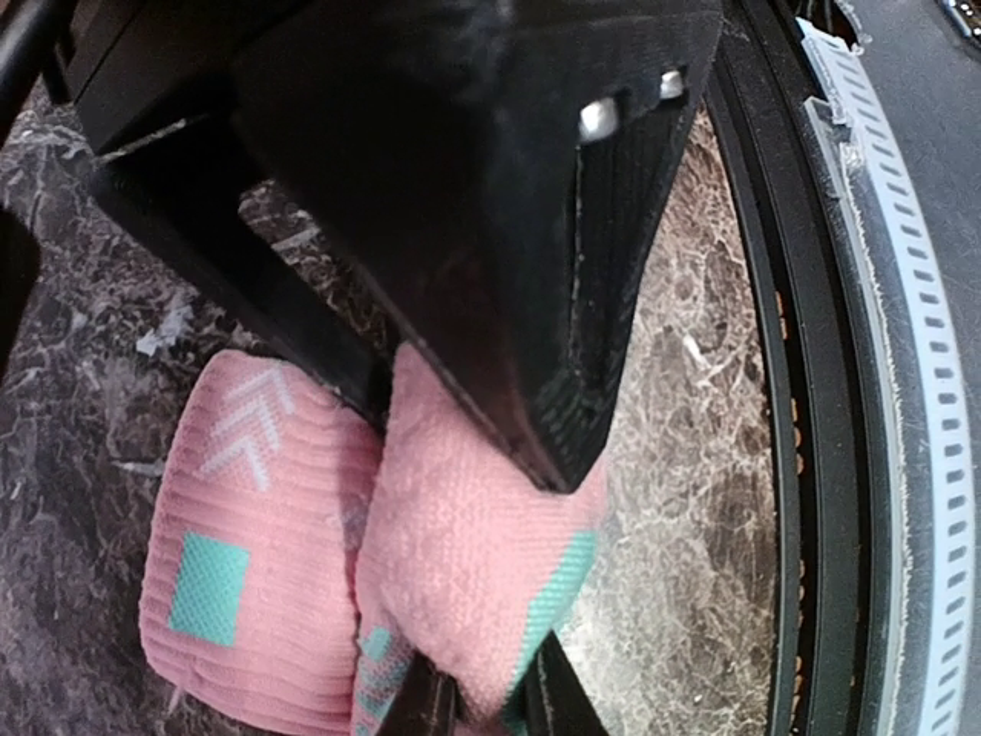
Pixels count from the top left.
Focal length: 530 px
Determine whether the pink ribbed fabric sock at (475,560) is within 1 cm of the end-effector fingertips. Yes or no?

No.

